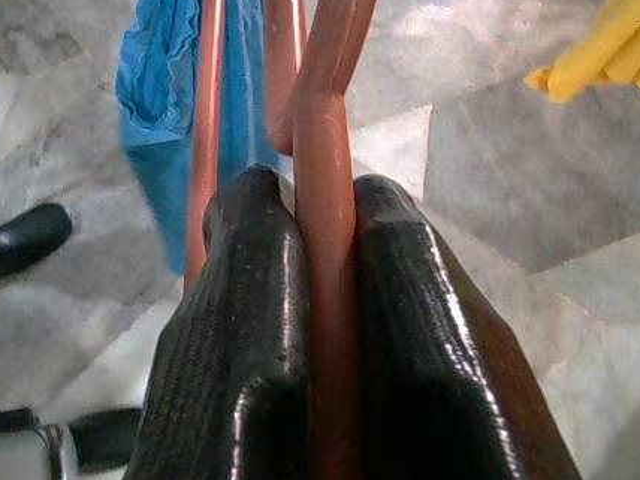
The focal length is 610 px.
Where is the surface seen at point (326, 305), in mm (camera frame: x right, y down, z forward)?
(1, 8, 72)

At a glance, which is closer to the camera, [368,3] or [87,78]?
[368,3]

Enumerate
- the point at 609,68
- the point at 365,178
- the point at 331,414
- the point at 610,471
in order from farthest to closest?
the point at 610,471
the point at 609,68
the point at 365,178
the point at 331,414

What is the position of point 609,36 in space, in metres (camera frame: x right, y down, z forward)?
(0.299, -0.211, 0.631)

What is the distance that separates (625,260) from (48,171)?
834 mm

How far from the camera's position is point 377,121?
0.91 meters

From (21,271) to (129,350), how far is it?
174 millimetres

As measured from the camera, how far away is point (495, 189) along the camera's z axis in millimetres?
910

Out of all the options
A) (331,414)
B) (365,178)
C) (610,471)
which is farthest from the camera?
(610,471)

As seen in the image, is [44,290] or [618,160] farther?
[618,160]

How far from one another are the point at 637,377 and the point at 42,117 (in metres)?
0.90

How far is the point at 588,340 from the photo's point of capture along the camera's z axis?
873 millimetres

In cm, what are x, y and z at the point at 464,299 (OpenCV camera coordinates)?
(1.5, 0.6, 6.6)

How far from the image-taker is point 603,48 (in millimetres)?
641

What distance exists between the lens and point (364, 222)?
3.08 inches

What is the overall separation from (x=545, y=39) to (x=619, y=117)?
172 millimetres

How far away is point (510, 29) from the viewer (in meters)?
1.00

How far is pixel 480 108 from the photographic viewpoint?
0.94 metres

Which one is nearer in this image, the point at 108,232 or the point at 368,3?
the point at 368,3

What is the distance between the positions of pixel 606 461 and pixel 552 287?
22.9 cm

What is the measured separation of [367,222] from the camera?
0.08m

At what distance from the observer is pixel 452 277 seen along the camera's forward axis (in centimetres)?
6.9

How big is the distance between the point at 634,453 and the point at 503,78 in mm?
562
